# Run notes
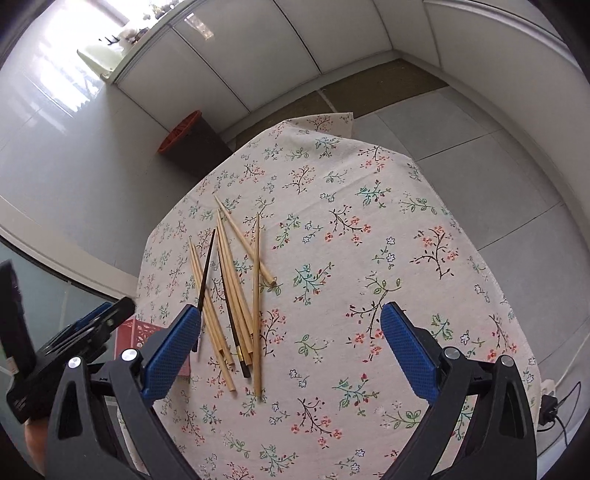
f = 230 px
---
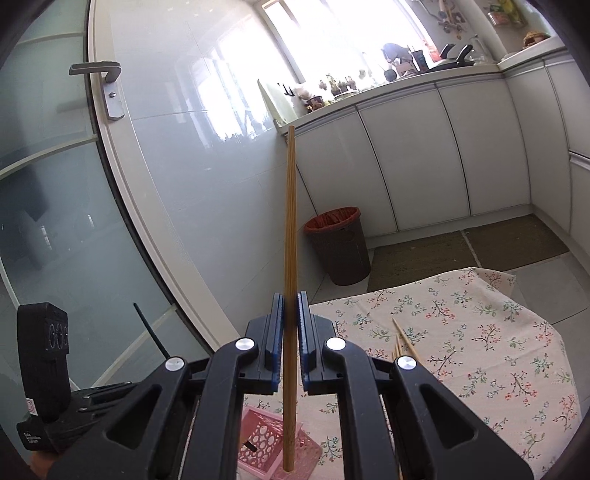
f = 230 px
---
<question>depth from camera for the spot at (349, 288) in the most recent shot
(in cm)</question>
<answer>The estimated depth of the spot at (349, 288) in the most recent shot from the camera is 99.1cm.</answer>
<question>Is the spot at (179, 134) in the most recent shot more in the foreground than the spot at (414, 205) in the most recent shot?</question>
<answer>Yes.</answer>
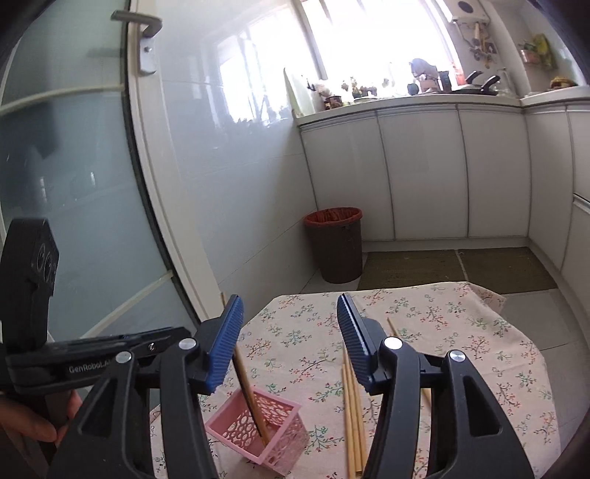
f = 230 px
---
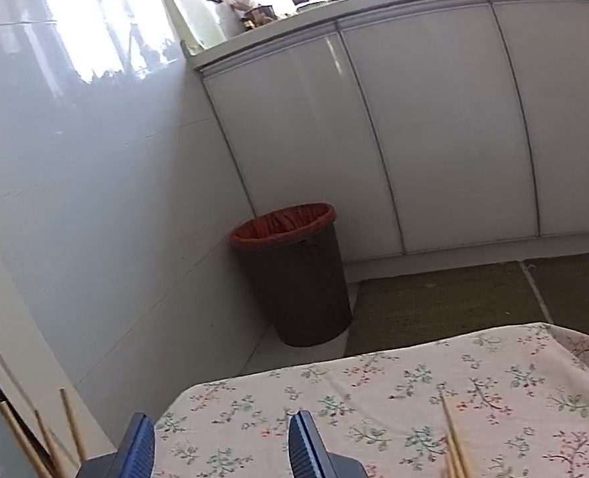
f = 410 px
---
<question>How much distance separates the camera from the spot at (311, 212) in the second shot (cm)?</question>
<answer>The spot at (311, 212) in the second shot lies at roughly 117.7cm from the camera.</answer>
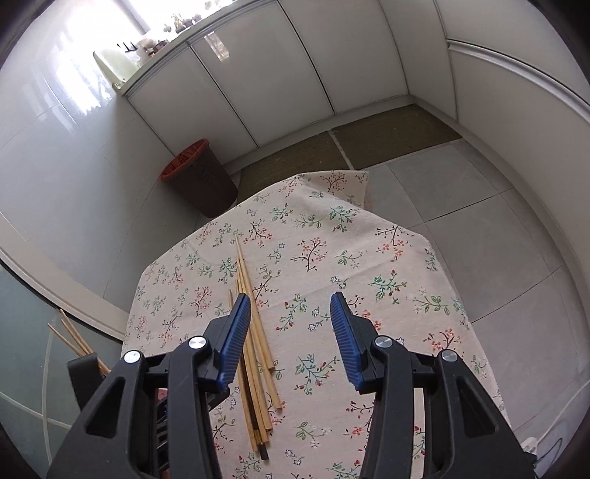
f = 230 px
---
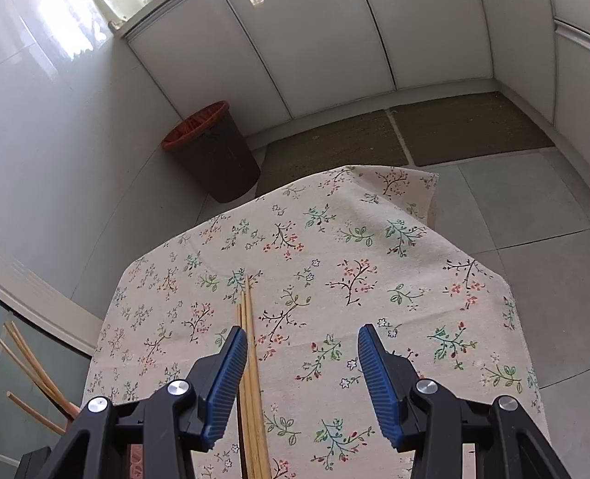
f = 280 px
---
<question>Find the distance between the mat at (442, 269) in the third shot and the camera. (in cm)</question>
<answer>Looking through the camera, the mat at (442, 269) in the third shot is about 87.3cm away.</answer>
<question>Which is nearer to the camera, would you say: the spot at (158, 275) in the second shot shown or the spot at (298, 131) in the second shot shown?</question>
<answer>The spot at (158, 275) in the second shot shown and the spot at (298, 131) in the second shot shown differ in depth, and the closer of them is the spot at (158, 275) in the second shot shown.</answer>
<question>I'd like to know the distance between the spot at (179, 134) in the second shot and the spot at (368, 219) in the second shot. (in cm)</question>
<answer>Measured in 3D, the distance from the spot at (179, 134) in the second shot to the spot at (368, 219) in the second shot is 93.3cm.</answer>
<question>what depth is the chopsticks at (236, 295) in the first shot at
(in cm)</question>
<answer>From the lens, the chopsticks at (236, 295) in the first shot is about 29.1cm away.</answer>
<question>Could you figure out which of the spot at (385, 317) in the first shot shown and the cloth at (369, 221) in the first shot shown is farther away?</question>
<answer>Measured from the camera, the farther of the spot at (385, 317) in the first shot shown and the cloth at (369, 221) in the first shot shown is the cloth at (369, 221) in the first shot shown.</answer>
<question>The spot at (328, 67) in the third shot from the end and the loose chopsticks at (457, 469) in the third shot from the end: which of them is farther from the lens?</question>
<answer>Comparing the loose chopsticks at (457, 469) in the third shot from the end and the spot at (328, 67) in the third shot from the end, the more distant object is the spot at (328, 67) in the third shot from the end.</answer>
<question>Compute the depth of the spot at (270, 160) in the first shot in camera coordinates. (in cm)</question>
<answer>Relative to the camera, the spot at (270, 160) in the first shot sits at a depth of 38.4cm.</answer>
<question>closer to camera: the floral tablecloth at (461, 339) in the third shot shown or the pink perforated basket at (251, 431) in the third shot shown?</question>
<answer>Of the floral tablecloth at (461, 339) in the third shot shown and the pink perforated basket at (251, 431) in the third shot shown, the camera is closer to the pink perforated basket.</answer>
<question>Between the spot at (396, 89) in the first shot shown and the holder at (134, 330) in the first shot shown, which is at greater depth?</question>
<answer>In terms of distance to the camera, between the spot at (396, 89) in the first shot shown and the holder at (134, 330) in the first shot shown the larger belongs to the spot at (396, 89) in the first shot shown.</answer>
